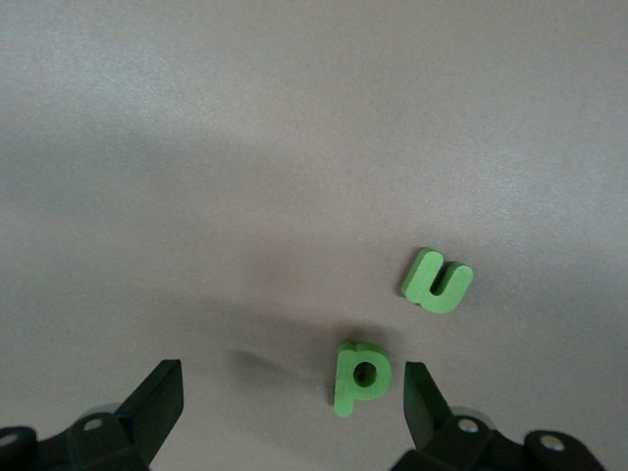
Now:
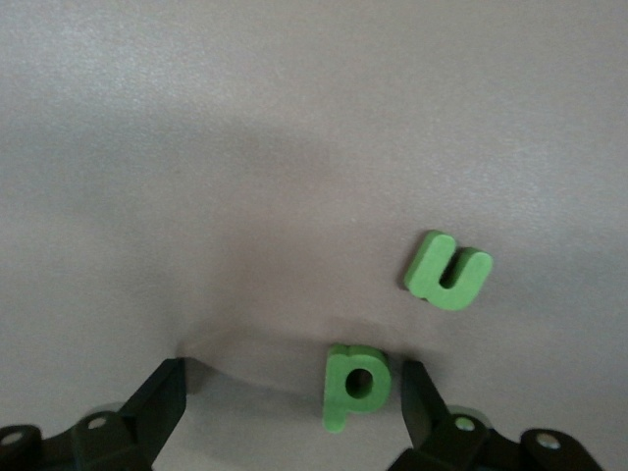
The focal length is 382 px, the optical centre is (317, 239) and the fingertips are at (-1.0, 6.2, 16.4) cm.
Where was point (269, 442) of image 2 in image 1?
[287, 423]
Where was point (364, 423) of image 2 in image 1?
[369, 408]
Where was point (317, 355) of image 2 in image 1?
[328, 350]
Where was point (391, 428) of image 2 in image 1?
[392, 413]
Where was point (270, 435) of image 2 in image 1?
[288, 417]
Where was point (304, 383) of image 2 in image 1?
[318, 374]
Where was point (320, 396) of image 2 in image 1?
[332, 384]
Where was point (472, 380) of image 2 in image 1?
[459, 372]
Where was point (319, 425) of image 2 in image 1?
[330, 409]
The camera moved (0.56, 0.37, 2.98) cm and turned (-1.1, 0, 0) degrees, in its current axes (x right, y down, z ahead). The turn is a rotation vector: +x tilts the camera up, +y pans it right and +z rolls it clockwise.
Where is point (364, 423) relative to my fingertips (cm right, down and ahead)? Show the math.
Match in image 1: (369, 408)
Lens distortion: small
Without the rotation = (369, 408) rotated by (1.1, 0, 0) degrees = (369, 399)
Disparity in y = 399 - 423 = -24 px
Pixels from centre = 399 - 239 = 160 px
Depth = (focal length * move down - pixels from centre * move ahead) / disparity = (382 * 0.37 - 160 * 2.98) / (-24) = (141.34 - 476.8) / (-24) = -335.46 / (-24) = 14.0 cm
Right of the camera = (x - centre x) * depth / focal length = (364 - 317) * 14.0 / 382 = 1.7 cm
Down from the camera = (y - centre y) * depth / focal length = (423 - 239) * 14.0 / 382 = 6.7 cm
Offset = (right, down, depth) - fingertips = (1.7, 6.7, 14.0) - (-1.0, 6.2, 16.4) = (2.7, 0.5, -2.4) cm
Between the fingers? maybe
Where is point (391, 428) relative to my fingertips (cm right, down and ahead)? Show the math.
Match in image 1: (392, 413)
Lens distortion: small
Without the rotation = (392, 413) rotated by (1.1, 0, 0) degrees = (391, 404)
Disparity in y = 404 - 428 = -24 px
Pixels from centre = 404 - 239 = 165 px
Depth = (focal length * move down - pixels from centre * move ahead) / disparity = (382 * 0.37 - 165 * 2.98) / (-24) = (141.34 - 491.7) / (-24) = -350.36 / (-24) = 14.6 cm
Right of the camera = (x - centre x) * depth / focal length = (391 - 317) * 14.6 / 382 = 2.8 cm
Down from the camera = (y - centre y) * depth / focal length = (428 - 239) * 14.6 / 382 = 7.2 cm
Offset = (right, down, depth) - fingertips = (2.8, 7.2, 14.6) - (-1.0, 6.2, 16.4) = (3.8, 1.0, -1.8) cm
Between the fingers? maybe
